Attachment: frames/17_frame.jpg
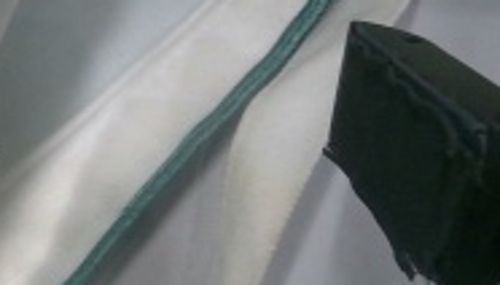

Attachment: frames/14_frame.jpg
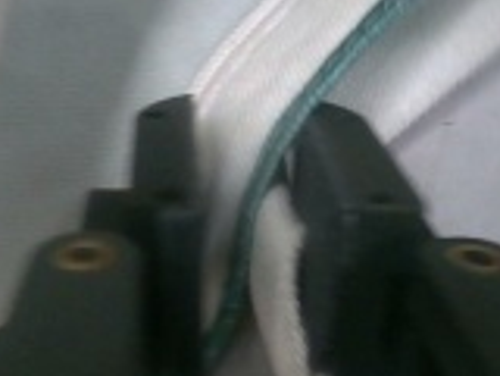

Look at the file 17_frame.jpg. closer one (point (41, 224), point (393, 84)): Point (393, 84).
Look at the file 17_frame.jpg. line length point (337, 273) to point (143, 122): 6.1 centimetres.
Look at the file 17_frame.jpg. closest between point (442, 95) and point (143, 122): Point (442, 95).
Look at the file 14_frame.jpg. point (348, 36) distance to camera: 10.7 centimetres.
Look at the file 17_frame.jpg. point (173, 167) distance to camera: 14.8 centimetres.
